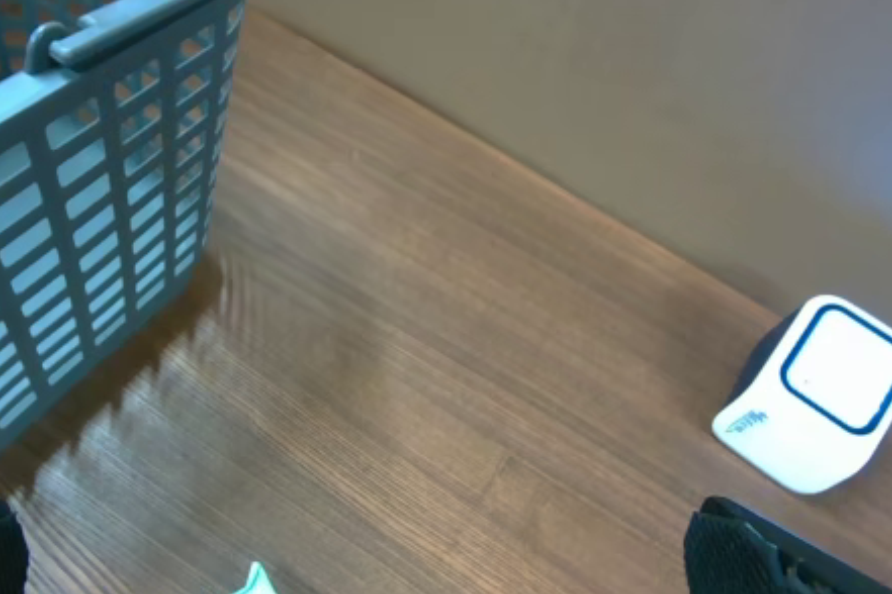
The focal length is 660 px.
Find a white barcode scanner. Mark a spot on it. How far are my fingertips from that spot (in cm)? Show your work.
Where the fingertips would meet: at (356, 536), depth ≈ 9.5 cm
White barcode scanner: at (832, 370), depth ≈ 47.5 cm
Ahead = object depth − fingertip depth = 47.5 − 9.5 = 38.0 cm
Right of the fingertips ≈ 34.4 cm
Down from the fingertips ≈ 1.5 cm
Distance = √(ahead² + right² + down²) = √(38.0² + 34.4² + 1.5²) = 51.3 cm
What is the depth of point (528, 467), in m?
0.47
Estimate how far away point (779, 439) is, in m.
0.48
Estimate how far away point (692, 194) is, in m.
0.58
